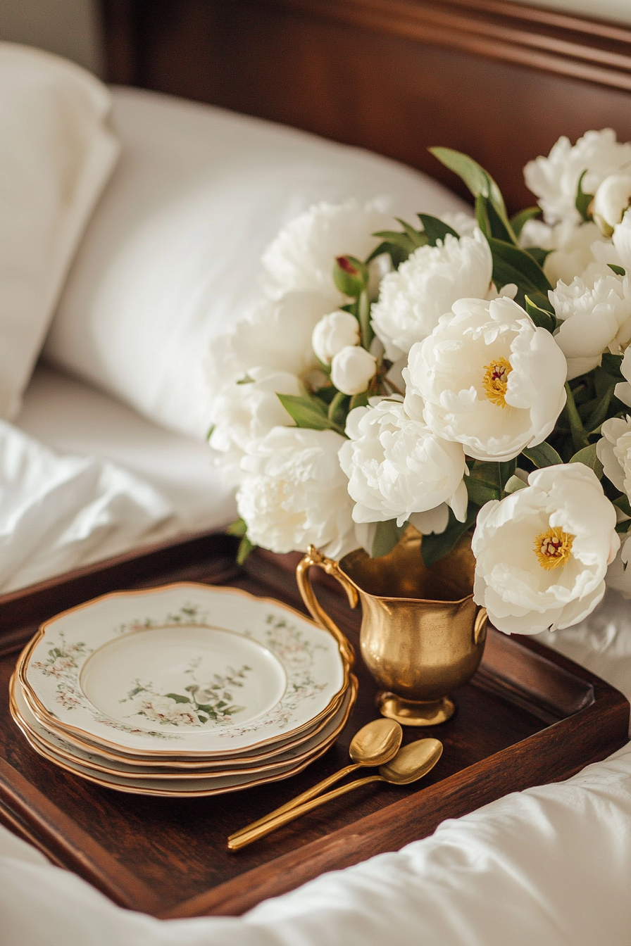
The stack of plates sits 0.887 meters from the camera.
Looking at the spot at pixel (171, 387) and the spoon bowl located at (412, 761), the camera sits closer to the spoon bowl located at (412, 761).
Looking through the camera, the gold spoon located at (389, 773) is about 0.846 meters away.
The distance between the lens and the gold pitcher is 0.861 meters.
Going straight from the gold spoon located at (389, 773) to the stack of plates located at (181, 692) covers 0.142 meters.
